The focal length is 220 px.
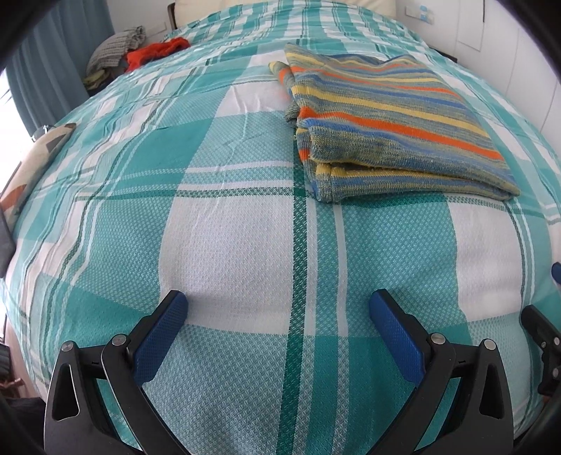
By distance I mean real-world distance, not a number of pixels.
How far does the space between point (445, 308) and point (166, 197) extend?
0.182m

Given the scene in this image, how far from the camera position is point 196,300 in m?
0.102

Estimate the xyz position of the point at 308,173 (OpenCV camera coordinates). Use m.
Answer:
(0.018, -0.035, 0.125)

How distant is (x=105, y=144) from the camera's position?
0.199 m

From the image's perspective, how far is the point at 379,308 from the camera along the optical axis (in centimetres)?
8.7

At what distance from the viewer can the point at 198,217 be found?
118mm

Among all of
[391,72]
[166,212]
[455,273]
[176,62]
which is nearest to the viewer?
[455,273]

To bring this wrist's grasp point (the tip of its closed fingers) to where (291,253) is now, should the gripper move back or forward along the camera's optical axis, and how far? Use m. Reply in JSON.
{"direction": "back", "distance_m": 0.022}

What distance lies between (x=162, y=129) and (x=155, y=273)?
16.0 centimetres

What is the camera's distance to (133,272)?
10.6 cm

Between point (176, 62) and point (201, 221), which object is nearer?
point (201, 221)

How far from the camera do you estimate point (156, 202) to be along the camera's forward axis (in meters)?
0.128

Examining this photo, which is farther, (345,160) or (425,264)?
(345,160)

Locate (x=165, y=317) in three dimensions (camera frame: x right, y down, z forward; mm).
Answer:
(-48, 37, 80)

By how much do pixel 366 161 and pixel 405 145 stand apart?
3.3 cm

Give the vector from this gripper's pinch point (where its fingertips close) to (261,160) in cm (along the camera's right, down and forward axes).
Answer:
(-1.0, -8.2, 0.6)

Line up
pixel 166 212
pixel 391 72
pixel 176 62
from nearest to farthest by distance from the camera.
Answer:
1. pixel 166 212
2. pixel 391 72
3. pixel 176 62

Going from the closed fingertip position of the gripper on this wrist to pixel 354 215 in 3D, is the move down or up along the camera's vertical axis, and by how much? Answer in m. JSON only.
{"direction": "up", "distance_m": 0.045}

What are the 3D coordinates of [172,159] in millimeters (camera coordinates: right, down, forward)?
(-84, -59, 153)

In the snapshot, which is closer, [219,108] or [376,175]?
[376,175]

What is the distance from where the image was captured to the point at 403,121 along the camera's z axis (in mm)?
131

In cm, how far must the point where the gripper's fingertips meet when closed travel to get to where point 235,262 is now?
3.7

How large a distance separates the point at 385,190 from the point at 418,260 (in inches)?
1.77

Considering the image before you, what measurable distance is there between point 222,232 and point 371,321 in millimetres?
89

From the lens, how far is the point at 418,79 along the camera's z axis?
15.9 cm

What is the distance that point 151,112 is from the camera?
213mm

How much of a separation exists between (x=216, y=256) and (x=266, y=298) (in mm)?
34
